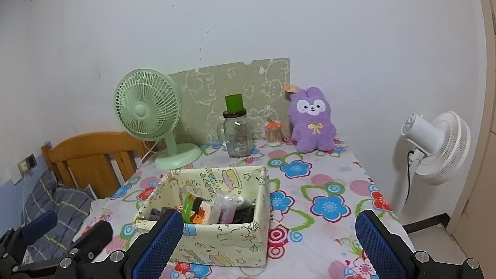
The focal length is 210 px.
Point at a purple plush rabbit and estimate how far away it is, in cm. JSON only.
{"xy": [309, 112], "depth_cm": 62.6}
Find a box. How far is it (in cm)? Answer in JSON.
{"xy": [216, 245], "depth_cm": 26.2}
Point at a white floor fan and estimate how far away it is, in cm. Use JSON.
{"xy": [442, 141], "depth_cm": 55.7}
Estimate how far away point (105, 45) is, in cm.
59.0
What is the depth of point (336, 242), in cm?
31.7
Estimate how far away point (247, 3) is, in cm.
57.5
